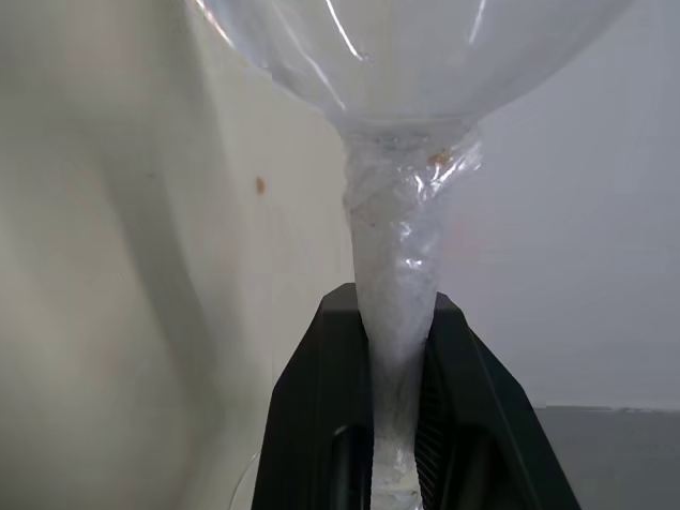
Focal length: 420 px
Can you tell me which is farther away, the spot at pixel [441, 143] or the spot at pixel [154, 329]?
the spot at pixel [154, 329]
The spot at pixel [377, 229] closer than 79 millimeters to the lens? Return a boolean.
true
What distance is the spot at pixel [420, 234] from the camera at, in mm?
about 63 millimeters
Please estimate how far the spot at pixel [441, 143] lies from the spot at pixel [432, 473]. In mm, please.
about 52 millimeters
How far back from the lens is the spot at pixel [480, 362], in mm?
about 65 millimeters
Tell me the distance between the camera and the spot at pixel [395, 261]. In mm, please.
about 63 millimeters
